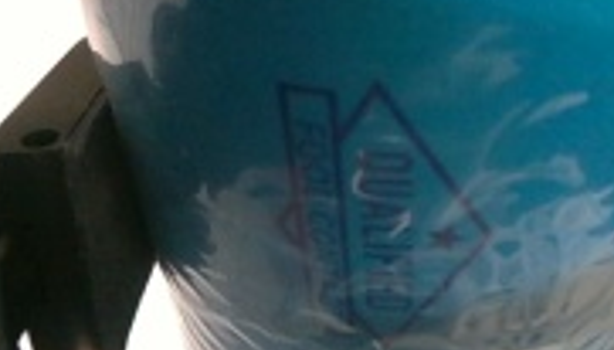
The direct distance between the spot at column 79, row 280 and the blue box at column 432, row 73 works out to 47 millimetres.
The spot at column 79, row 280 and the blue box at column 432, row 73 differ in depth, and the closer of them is the blue box at column 432, row 73.
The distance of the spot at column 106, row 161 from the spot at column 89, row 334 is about 19 millimetres.
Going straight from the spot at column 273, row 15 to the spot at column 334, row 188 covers 17 millimetres.
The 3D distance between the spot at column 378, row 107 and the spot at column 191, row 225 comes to 28 millimetres.
